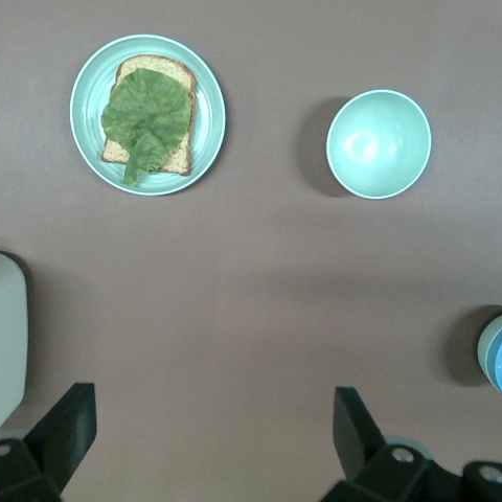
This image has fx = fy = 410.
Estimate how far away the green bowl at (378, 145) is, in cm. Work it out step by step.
True size ≈ 13.5 cm
Edges: (379, 90), (379, 198)
Size in the image = 198 − 90 = 108 px
Distance = focal length × true size ÷ size in the image = 410 × 13.5 ÷ 108 = 51.2 cm
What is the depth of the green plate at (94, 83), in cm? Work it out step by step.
True size ≈ 20.1 cm
Edges: (147, 35), (147, 195)
Size in the image = 195 − 35 = 160 px
Distance = focal length × true size ÷ size in the image = 410 × 20.1 ÷ 160 = 51.5 cm
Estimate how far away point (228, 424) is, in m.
0.64
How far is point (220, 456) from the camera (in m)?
0.65
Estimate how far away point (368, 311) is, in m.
0.61
